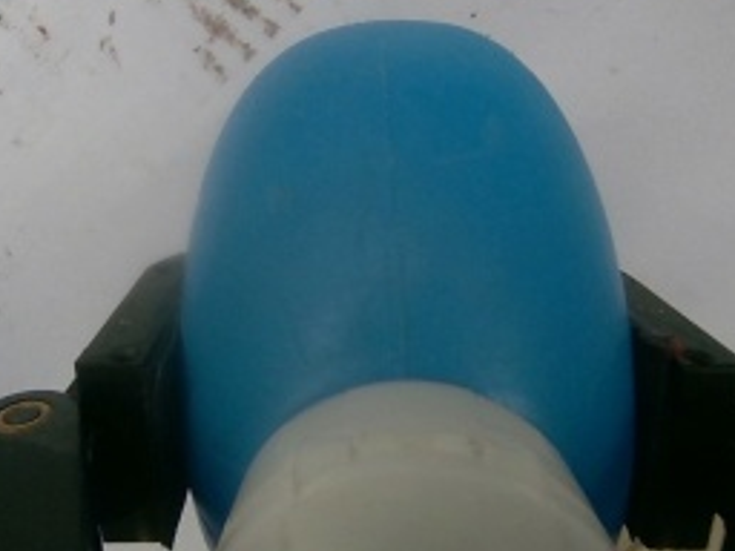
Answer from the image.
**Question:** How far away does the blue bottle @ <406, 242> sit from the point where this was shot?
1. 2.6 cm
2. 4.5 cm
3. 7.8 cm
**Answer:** 3.

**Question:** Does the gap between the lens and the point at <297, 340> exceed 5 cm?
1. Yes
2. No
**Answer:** 1.

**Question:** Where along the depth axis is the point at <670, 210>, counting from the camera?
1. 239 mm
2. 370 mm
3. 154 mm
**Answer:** 1.

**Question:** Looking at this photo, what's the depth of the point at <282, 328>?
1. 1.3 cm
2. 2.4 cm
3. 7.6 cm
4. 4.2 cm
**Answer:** 3.

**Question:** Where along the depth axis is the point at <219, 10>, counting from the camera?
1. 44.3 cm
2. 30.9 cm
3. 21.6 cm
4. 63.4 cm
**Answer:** 3.

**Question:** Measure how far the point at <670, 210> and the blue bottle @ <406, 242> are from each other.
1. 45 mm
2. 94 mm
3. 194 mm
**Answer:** 3.

